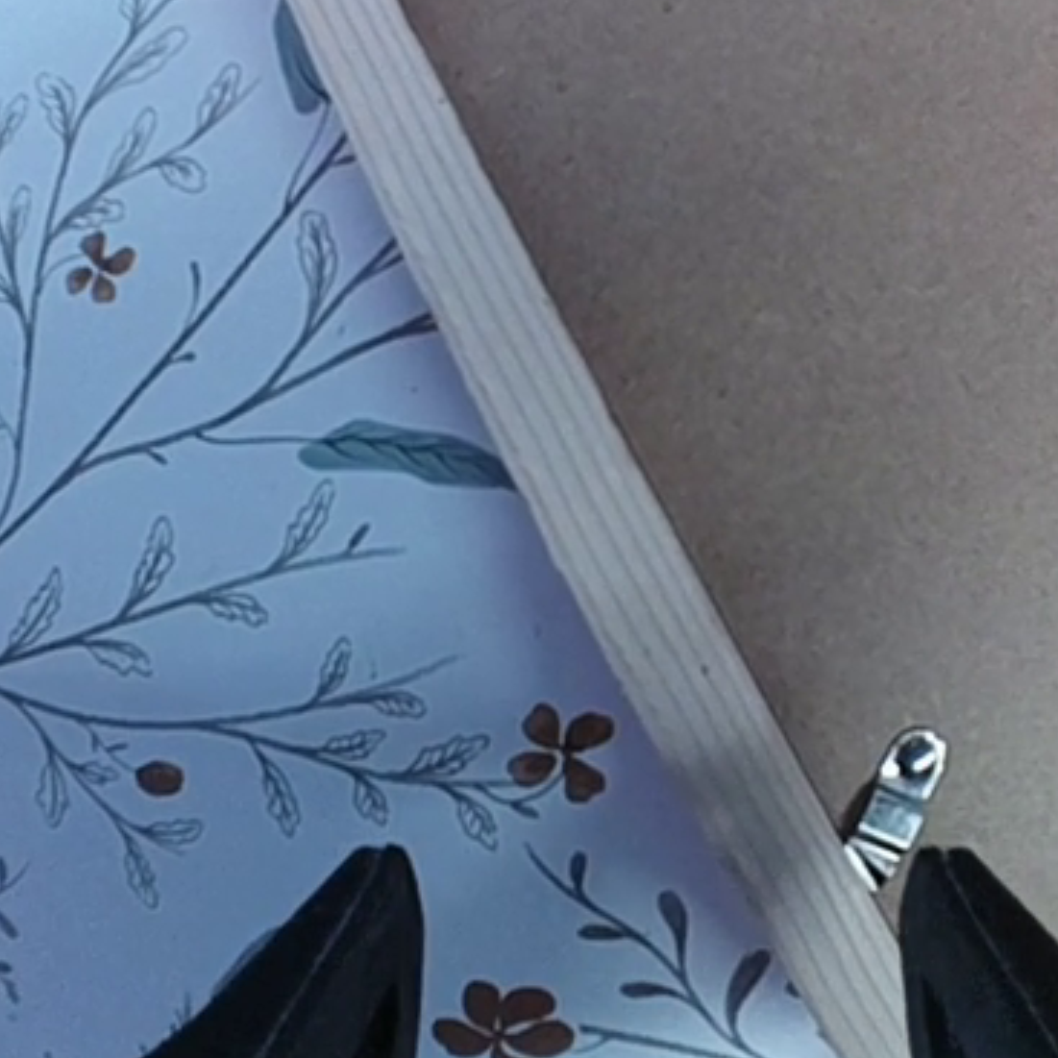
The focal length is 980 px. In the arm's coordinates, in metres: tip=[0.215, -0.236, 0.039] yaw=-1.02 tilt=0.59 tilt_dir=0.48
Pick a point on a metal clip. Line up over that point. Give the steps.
Metal clip: at (898, 779)
Spot straight below the gripper: (651, 807)
Gap right in the picture ≈ 0.032 m
Gap up in the picture ≈ 0.005 m
Picture right, in the arm's axes = (cos(yaw), sin(yaw)) = (cos(-1.02), sin(-1.02)) = (0.523, -0.852)
Picture up, in the arm's axes = (-sin(yaw), cos(yaw)) = (0.852, 0.523)
Move = gap right × picture right + gap up × picture up = 0.032 × (0.523, -0.852) + 0.005 × (0.852, 0.523) = (0.021, -0.025) m
Goal = tip + move = (0.215, -0.236) + (0.021, -0.025) = (0.236, -0.261) m
Distance to move = √(0.021² + (-0.025)²) = 0.033 m
Already lined up (within 0.02 m)? 0.033 ≥ 0.02, so no
